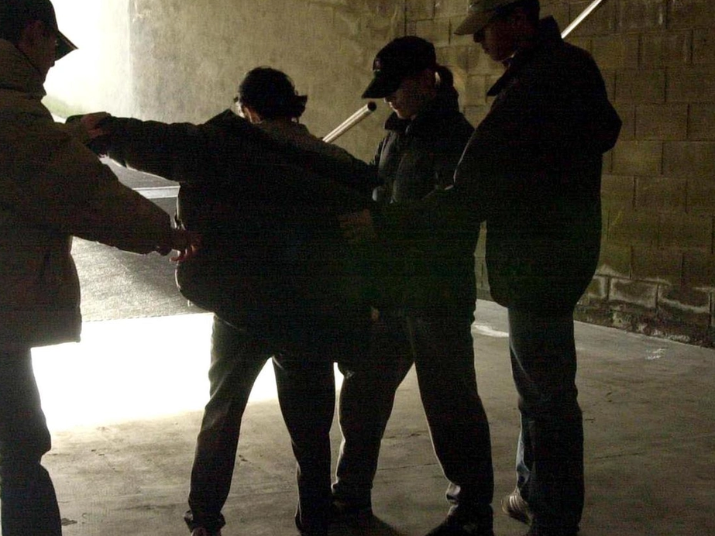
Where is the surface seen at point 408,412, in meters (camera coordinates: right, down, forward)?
(0.20, 0.57, 4.33)

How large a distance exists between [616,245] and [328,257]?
3.77 m

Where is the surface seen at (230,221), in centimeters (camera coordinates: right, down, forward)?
(-29, -11, 252)

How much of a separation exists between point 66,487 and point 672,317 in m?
3.48

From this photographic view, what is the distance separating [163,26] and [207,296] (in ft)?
29.8

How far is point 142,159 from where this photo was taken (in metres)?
2.45

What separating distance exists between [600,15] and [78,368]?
331 centimetres

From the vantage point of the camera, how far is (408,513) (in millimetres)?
3212

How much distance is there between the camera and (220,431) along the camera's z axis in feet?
9.10

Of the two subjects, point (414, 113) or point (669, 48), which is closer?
point (414, 113)

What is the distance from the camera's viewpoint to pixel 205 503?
9.31 ft

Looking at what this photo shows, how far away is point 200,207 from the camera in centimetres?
254

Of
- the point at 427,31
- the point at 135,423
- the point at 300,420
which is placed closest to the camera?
the point at 300,420

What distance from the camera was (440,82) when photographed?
3.05 metres

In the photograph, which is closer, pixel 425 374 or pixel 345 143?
pixel 425 374

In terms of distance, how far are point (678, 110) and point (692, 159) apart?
0.85 ft

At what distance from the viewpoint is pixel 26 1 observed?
2310mm

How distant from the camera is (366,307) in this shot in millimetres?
2686

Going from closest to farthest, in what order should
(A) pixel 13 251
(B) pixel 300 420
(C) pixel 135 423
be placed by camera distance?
(A) pixel 13 251 → (B) pixel 300 420 → (C) pixel 135 423

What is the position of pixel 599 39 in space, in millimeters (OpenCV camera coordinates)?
(1311, -1235, 5995)

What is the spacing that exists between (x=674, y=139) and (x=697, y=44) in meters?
0.48

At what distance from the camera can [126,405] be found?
4.42 metres

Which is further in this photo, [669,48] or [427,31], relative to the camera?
[427,31]
